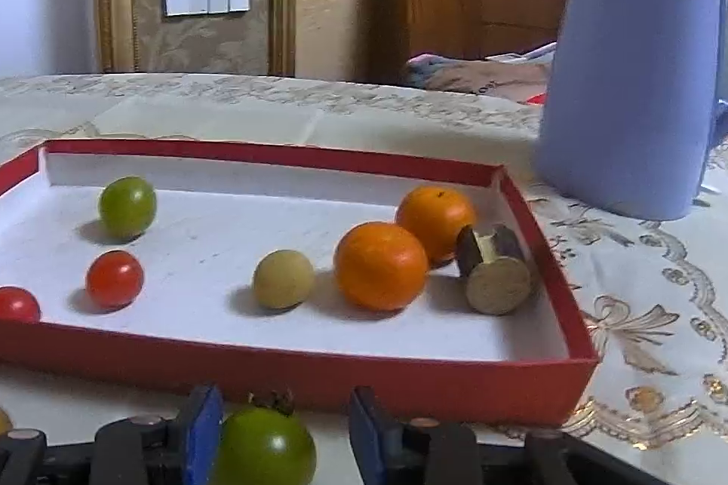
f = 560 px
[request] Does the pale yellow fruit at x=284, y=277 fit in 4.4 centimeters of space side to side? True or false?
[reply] true
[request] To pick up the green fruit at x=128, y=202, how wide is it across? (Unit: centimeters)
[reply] Looks like 3.4 centimeters.
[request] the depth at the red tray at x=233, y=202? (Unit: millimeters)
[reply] Close to 357 millimeters.
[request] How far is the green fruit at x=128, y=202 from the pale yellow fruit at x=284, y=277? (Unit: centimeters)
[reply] Around 11.0 centimeters, point to point.
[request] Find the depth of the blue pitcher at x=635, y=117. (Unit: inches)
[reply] Its depth is about 13.5 inches.
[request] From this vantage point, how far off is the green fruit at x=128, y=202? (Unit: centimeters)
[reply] Maybe 30.4 centimeters.
